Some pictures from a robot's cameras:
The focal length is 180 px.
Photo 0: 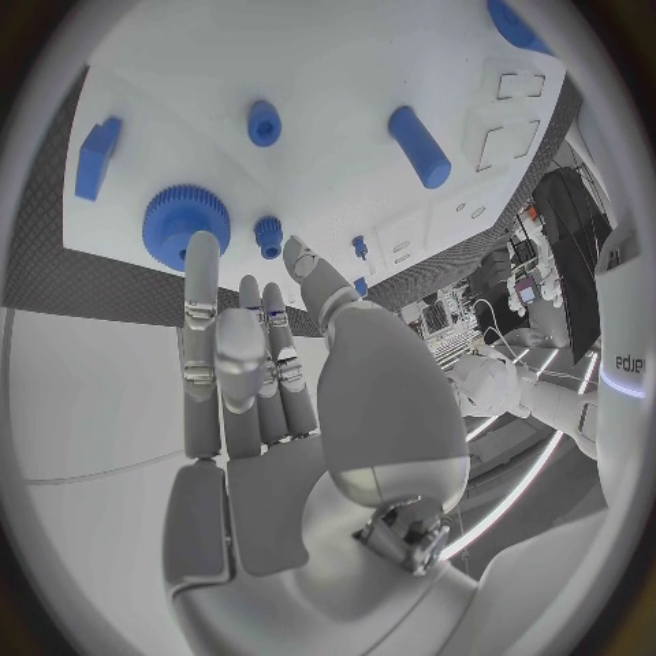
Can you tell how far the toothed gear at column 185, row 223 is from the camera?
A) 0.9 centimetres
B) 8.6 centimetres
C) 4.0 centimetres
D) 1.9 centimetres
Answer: B
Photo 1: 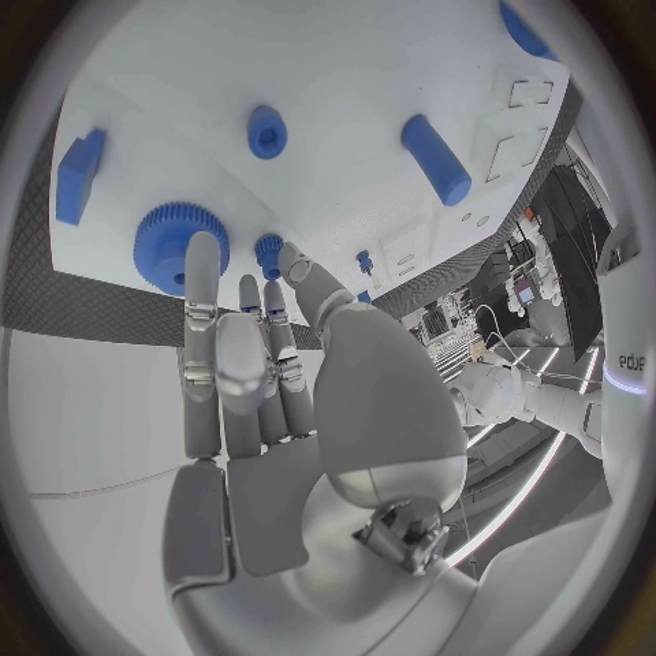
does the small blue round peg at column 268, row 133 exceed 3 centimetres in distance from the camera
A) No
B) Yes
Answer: B
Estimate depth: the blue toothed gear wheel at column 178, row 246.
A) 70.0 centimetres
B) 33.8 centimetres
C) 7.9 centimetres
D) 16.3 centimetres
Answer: C
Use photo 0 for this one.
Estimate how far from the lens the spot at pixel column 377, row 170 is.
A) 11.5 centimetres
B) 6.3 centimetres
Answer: A
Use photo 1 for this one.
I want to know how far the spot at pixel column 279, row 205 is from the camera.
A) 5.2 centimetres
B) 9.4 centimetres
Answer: B
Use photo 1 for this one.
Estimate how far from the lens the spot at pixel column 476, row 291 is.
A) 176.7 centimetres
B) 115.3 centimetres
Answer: A
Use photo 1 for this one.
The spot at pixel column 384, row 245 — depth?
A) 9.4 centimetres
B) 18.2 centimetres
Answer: B
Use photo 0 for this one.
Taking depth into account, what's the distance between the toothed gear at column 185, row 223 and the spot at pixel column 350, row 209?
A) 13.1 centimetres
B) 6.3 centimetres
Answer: A
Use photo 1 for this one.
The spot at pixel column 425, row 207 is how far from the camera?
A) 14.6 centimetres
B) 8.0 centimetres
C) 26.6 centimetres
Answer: A
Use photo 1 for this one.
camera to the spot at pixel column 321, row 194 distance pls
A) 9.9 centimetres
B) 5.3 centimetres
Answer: A
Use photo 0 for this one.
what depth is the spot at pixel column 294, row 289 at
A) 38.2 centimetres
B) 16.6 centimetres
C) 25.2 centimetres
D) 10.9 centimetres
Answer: C
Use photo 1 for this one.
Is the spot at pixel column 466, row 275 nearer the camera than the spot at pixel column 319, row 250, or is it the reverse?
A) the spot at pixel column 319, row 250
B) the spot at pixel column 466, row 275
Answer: A
